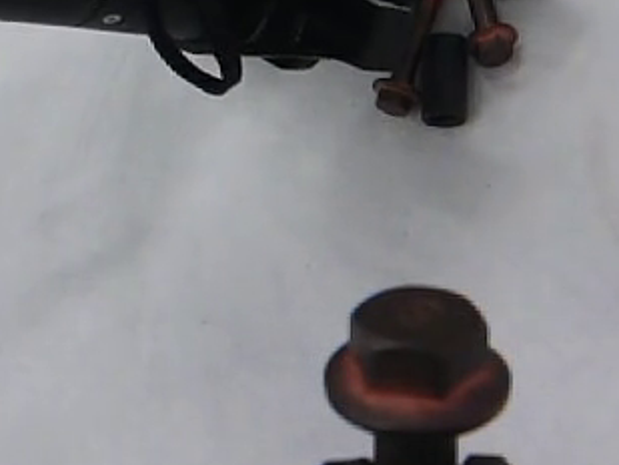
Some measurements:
What distance separates pixel (481, 361) from the camera, in cm?
=> about 9.9 centimetres
Estimate depth: pixel (363, 137). Report lengths in cm.
=> about 39.1 centimetres
So how far away from us is pixel (267, 385) in this picture, in cm?
=> about 38.6 centimetres
If I'm looking through this camera, how far away is pixel (269, 131), in cm?
=> about 41.0 centimetres
Quick one: depth of pixel (473, 157), in cm?
=> about 36.9 centimetres
What's the z-distance of pixel (167, 221) from the camera, in cm?
=> about 42.2 centimetres
From this vantage point, how far off is pixel (103, 215), in cm?
=> about 43.7 centimetres
how far away is pixel (269, 131) from pixel (481, 361)
Report lengths in cm.
=> about 31.8 centimetres
